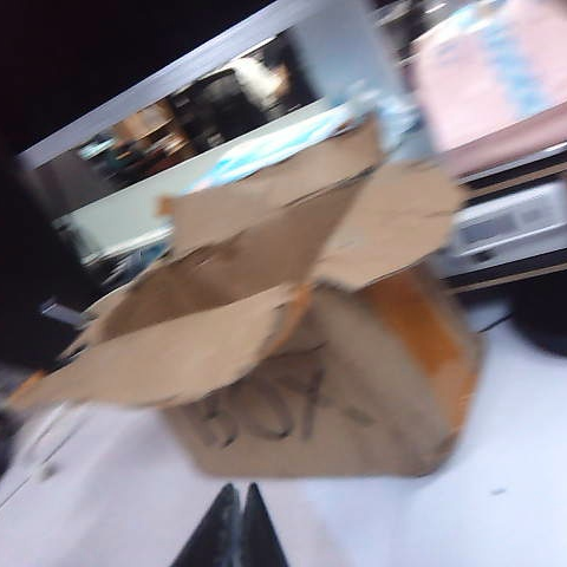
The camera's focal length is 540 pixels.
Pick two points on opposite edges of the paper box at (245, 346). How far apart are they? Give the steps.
True span ≈ 21.1 cm
Opposite edges: (243, 180), (247, 476)
Span in the image = √((247 - 243)² + (476 - 180)²) = 296 px
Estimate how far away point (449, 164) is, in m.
0.322
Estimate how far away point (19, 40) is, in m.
0.456
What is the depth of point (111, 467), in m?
0.466
